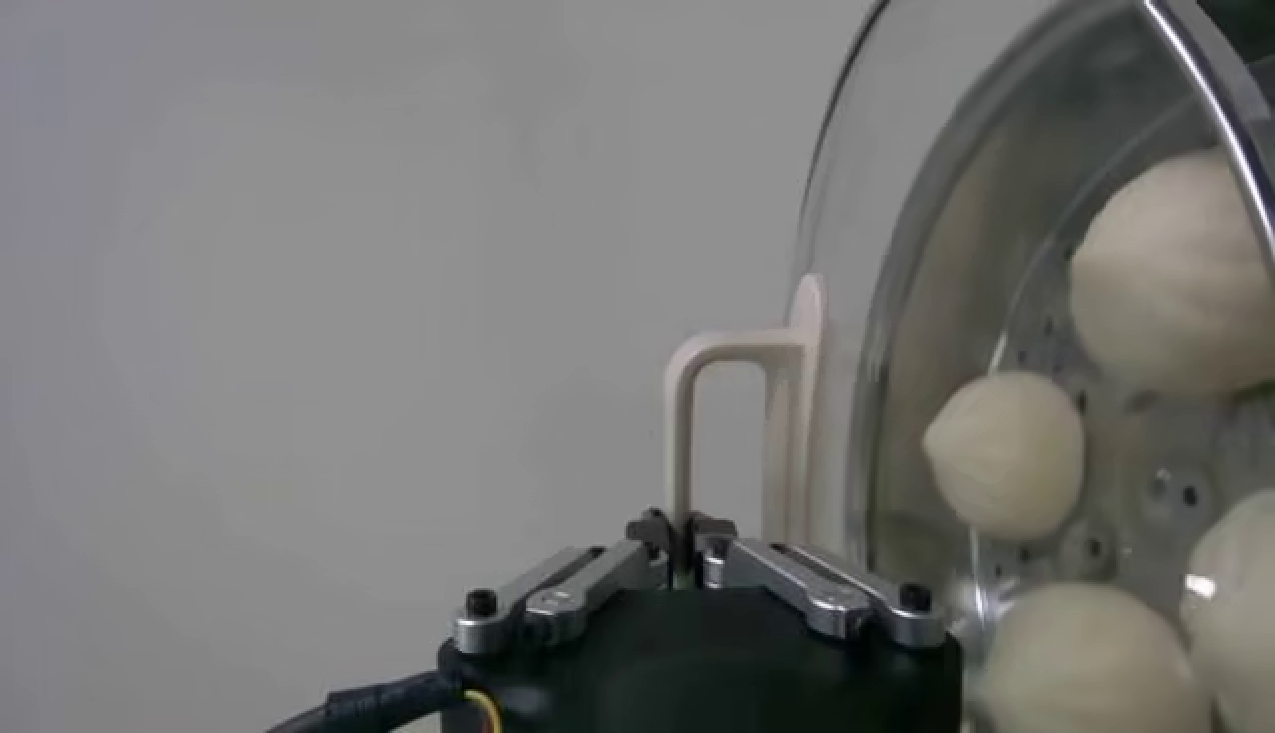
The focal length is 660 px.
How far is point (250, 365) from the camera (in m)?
0.56
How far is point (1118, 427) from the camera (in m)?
0.26
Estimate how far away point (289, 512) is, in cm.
57.1
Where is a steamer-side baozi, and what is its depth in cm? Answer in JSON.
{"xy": [1007, 433], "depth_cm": 28.2}
